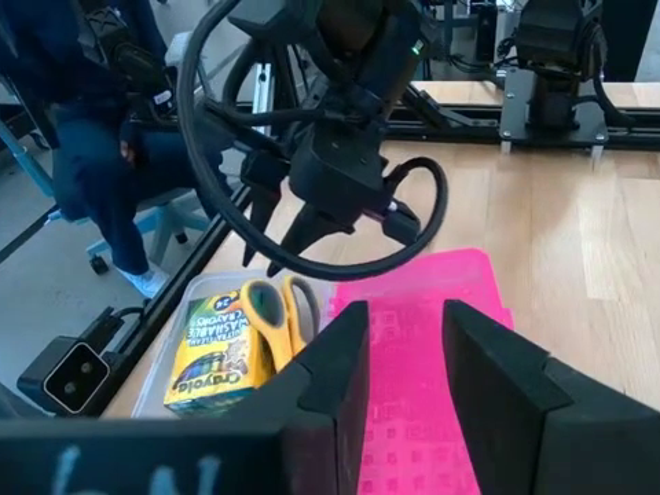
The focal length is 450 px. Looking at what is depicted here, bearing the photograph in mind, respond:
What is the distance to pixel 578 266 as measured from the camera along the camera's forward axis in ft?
1.298

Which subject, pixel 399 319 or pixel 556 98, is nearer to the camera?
pixel 399 319

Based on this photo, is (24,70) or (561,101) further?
(24,70)

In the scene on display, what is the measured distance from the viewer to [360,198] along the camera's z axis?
263 mm

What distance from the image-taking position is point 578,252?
0.408m

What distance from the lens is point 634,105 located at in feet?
1.901

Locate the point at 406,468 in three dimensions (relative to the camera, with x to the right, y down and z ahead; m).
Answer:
(0.052, 0.148, 0.293)

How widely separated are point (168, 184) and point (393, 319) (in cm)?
113.2

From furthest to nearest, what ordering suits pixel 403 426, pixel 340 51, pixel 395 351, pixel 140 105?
1. pixel 140 105
2. pixel 395 351
3. pixel 403 426
4. pixel 340 51

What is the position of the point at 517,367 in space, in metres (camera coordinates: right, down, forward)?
(0.030, 0.019, 0.069)

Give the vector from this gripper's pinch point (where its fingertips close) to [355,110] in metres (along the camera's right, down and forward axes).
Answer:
(-0.003, -0.106, 0.176)

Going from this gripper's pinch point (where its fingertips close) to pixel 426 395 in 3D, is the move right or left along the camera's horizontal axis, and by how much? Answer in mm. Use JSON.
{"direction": "right", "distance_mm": 53}

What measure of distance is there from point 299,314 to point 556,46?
38.0 centimetres

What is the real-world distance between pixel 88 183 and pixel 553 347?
1244mm

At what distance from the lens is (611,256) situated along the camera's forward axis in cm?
39.8

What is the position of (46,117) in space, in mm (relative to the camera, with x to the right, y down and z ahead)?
(-858, -395, 1423)

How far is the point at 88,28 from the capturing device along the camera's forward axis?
0.623 metres

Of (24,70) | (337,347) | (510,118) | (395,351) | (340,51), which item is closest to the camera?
(337,347)

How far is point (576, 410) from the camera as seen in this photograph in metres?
0.056

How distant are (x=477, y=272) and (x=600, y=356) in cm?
12.2

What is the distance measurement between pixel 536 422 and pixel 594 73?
0.532 metres

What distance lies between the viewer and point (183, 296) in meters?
0.463

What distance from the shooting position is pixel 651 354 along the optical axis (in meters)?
0.321

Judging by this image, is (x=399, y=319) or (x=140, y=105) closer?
(x=399, y=319)

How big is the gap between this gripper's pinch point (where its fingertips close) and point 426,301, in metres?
0.295

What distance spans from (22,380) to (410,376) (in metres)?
0.287

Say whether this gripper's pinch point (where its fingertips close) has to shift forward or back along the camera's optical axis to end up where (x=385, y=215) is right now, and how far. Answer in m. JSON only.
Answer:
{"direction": "forward", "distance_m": 0.210}
